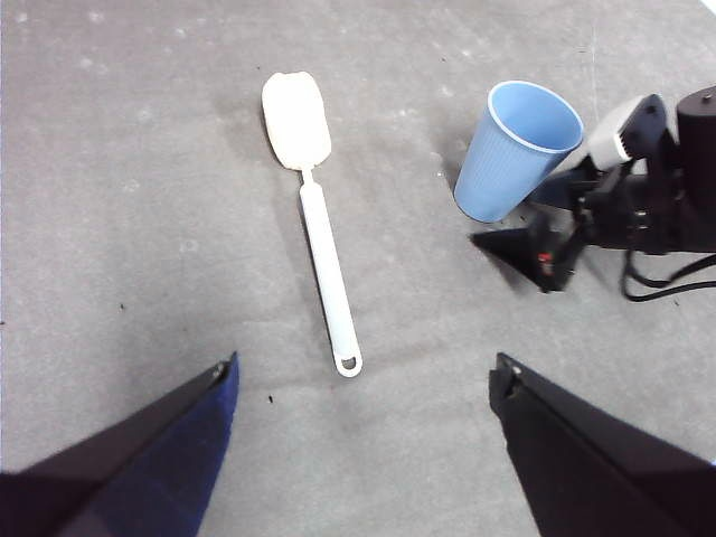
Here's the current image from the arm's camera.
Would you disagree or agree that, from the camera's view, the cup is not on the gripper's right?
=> disagree
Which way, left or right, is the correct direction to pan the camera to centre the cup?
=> right
